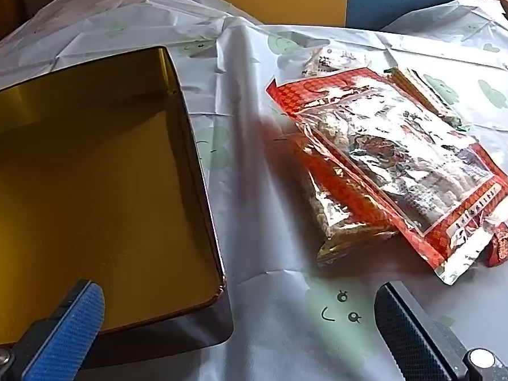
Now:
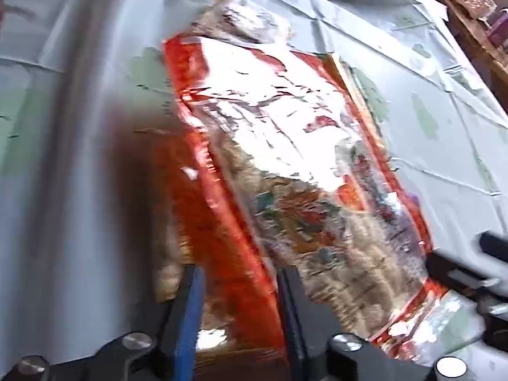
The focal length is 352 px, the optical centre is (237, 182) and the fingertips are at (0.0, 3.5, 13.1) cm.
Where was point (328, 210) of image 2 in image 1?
[394, 143]
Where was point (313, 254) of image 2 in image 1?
[393, 167]
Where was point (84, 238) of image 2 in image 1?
[271, 190]
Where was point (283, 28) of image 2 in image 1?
[361, 59]
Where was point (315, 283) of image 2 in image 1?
[399, 182]
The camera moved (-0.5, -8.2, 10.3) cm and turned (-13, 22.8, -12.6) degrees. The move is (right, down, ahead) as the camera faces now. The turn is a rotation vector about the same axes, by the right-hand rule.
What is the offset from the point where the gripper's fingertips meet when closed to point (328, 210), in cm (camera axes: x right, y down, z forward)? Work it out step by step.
In image 1: (394, 143)
Lens distortion: significant, but it mostly cancels in the depth
Corrected for the turn = (394, 143) rotated by (13, -22.8, 12.6) degrees = (261, 85)
Parallax in y = 85 − 210 = -125 px
Pixels from centre = 85 − 182 = -97 px
Depth = (focal length × move down − pixels from centre × move ahead) ÷ parallax = (352 × (-8.2) − (-97) × 10.3) ÷ (-125) = (-2886.4 − (-999.1)) ÷ (-125) = -1887.3 ÷ (-125) = 15.1 cm
Right of the camera = (x − centre x) × depth ÷ focal length = (328 − 237) × 15.1 ÷ 352 = 3.9 cm
Down from the camera = (y − centre y) × depth ÷ focal length = (210 − 182) × 15.1 ÷ 352 = 1.2 cm
Offset = (right, down, depth) − fingertips = (3.9, 1.2, 15.1) − (0.0, 3.5, 13.1) = (3.9, -2.3, 2.0) cm
Between the fingers? no
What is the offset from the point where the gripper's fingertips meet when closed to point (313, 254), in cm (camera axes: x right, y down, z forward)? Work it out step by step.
In image 1: (393, 167)
Lens distortion: significant, but it mostly cancels in the depth
Corrected for the turn = (393, 167) rotated by (13, -22.8, 12.6) degrees = (254, 107)
Parallax in y = 107 − 254 = -147 px
Pixels from centre = 107 − 182 = -75 px
Depth = (focal length × move down − pixels from centre × move ahead) ÷ parallax = (352 × (-8.2) − (-75) × 10.3) ÷ (-147) = (-2886.4 − (-772.5)) ÷ (-147) = -2113.9 ÷ (-147) = 14.4 cm
Right of the camera = (x − centre x) × depth ÷ focal length = (313 − 237) × 14.4 ÷ 352 = 3.1 cm
Down from the camera = (y − centre y) × depth ÷ focal length = (254 − 182) × 14.4 ÷ 352 = 2.9 cm
Offset = (right, down, depth) − fingertips = (3.1, 2.9, 14.4) − (0.0, 3.5, 13.1) = (3.1, -0.6, 1.3) cm
Between the fingers? maybe
